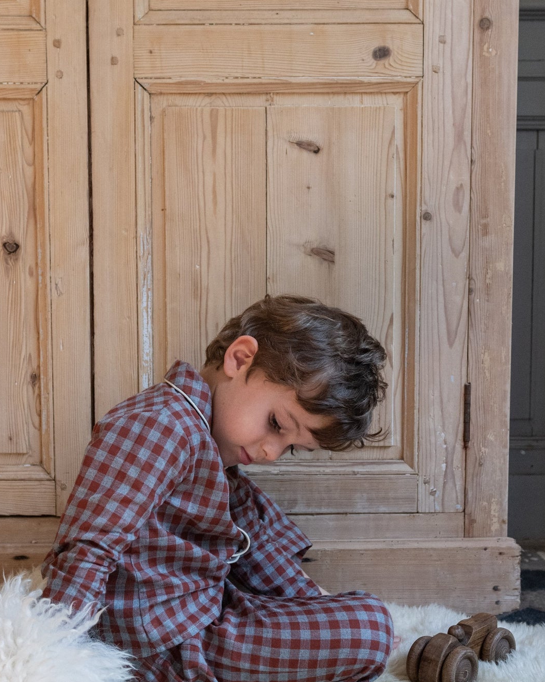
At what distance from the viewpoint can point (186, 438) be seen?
1026mm

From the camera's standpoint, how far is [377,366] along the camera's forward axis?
1145mm

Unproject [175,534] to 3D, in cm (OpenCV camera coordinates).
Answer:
(-14, 28, 110)

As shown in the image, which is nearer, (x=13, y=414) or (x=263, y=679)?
(x=263, y=679)

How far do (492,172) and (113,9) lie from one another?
721 millimetres

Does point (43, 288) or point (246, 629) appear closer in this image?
point (246, 629)

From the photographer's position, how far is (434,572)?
1404mm

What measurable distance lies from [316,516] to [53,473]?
0.49 m

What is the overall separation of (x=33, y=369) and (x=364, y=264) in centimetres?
63

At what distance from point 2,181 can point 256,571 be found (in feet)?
2.66

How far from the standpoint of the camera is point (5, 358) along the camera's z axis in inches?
54.4

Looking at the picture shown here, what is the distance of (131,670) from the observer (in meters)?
1.05

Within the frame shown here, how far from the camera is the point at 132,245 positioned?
1.37m

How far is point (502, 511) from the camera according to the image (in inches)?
55.7

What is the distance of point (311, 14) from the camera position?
1.34m

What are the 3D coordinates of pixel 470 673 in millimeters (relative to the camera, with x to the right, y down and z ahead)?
(285, 479, 1106)

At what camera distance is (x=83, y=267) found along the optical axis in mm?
1366

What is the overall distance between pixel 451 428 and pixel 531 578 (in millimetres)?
459

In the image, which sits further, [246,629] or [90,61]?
[90,61]

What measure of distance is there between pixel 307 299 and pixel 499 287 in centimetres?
40

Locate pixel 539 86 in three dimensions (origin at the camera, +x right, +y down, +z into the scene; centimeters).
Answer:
(63, -60, 182)
